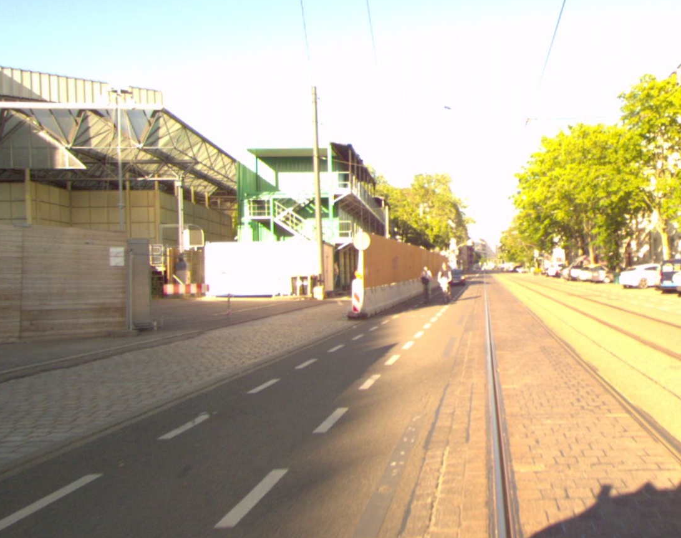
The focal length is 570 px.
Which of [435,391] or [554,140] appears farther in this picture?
[554,140]

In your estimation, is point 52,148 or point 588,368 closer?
point 588,368

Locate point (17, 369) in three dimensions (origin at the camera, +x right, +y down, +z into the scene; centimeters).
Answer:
(-520, 172, 1146)

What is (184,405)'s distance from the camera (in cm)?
829

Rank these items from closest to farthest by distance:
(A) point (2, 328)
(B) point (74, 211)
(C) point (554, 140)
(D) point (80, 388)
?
(D) point (80, 388) < (A) point (2, 328) < (B) point (74, 211) < (C) point (554, 140)

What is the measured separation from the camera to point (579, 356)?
28.4ft

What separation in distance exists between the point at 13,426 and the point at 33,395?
1.79 meters

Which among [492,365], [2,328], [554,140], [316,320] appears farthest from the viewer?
[554,140]

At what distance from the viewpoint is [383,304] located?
2278cm

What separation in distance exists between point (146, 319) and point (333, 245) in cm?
1763

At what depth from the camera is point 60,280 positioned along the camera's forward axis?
1442 centimetres

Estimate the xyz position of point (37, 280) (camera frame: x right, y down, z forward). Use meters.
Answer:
(-6.08, 0.25, 14.18)

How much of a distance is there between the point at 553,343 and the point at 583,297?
1286cm

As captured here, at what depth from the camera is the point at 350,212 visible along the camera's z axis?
40.0 meters

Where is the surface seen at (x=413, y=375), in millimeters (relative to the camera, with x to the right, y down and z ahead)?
(1242, 1690, 8992)

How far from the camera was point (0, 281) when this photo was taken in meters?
13.8

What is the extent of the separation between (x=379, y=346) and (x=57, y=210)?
27.0 metres

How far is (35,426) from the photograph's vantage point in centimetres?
762

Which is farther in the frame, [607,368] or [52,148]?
[52,148]

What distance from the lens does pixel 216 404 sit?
26.7ft

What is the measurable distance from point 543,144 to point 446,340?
167 ft

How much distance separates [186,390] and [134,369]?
244 centimetres

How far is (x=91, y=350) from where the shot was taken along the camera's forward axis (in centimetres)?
1343
